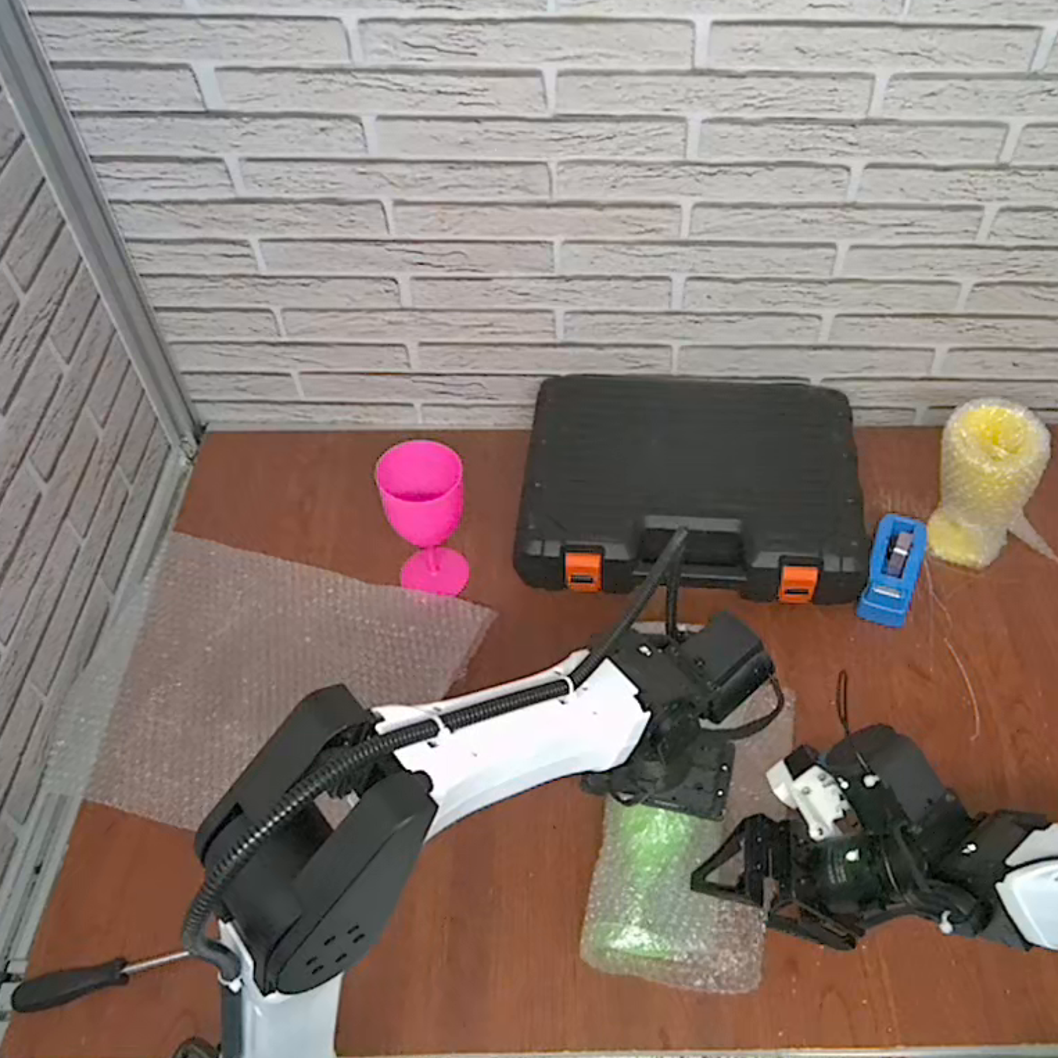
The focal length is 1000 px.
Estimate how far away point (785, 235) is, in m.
1.062
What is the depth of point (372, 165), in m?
1.000
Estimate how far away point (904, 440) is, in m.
1.220
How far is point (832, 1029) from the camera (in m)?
0.813
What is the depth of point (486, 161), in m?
0.997
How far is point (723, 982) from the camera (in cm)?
81.7
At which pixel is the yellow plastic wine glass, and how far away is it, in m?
(997, 451), 1.012 m
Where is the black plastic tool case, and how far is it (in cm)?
(759, 491), 107.3 cm
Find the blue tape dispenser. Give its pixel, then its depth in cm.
(900, 545), 105.4 cm
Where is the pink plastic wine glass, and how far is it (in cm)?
(416, 477), 99.1 cm
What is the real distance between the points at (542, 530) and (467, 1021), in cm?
45.9
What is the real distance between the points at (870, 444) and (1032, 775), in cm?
43.6
